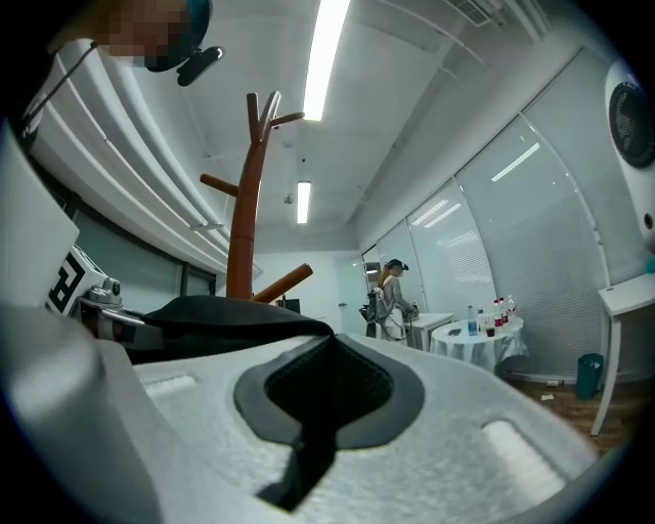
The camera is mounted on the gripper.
### Find the depth of the rack at pixel (243, 215).
0.19 m

